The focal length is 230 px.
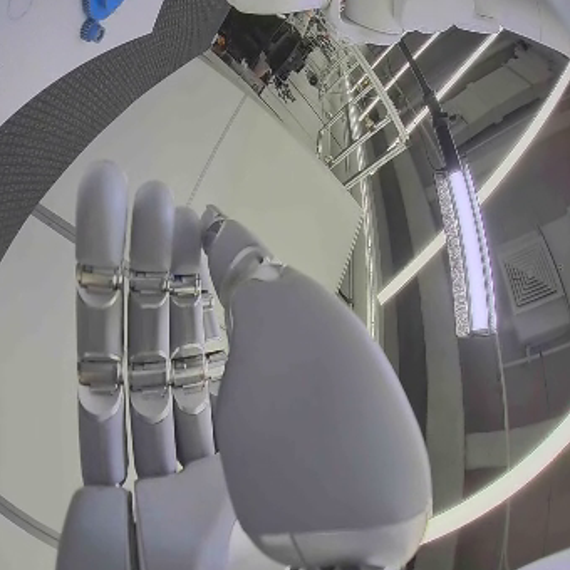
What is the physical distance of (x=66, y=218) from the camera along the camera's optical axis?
63.4cm

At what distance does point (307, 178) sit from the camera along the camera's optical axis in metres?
1.341

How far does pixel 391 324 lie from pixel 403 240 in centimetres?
84.2

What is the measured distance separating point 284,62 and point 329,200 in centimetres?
97.8

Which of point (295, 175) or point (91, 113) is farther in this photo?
point (295, 175)

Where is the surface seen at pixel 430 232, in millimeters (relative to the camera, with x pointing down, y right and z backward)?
(-536, 1749, -2451)

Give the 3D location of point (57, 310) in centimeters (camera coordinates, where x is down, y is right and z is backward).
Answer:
(5.7, -90.7, -61.2)

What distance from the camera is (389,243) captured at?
267.9 cm

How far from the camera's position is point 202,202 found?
1.073m

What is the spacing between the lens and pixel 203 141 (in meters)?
1.065

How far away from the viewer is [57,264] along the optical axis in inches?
23.95

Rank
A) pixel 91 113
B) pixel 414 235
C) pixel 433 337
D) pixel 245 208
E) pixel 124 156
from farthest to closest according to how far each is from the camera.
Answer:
pixel 414 235 → pixel 433 337 → pixel 245 208 → pixel 124 156 → pixel 91 113

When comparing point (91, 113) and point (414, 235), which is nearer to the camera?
point (91, 113)

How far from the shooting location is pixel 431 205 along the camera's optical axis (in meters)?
2.551

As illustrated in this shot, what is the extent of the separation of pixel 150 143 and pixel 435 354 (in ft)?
8.368

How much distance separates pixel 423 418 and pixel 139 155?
255.7cm

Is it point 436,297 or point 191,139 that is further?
point 436,297

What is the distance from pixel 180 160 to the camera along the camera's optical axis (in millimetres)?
1014

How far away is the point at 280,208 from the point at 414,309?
186.5cm

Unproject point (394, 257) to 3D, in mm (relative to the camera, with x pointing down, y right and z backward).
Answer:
(-283, 1318, -2583)

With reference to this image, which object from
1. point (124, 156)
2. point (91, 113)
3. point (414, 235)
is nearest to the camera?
point (91, 113)

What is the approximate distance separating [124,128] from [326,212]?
3.873 ft

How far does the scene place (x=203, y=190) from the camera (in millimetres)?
1079
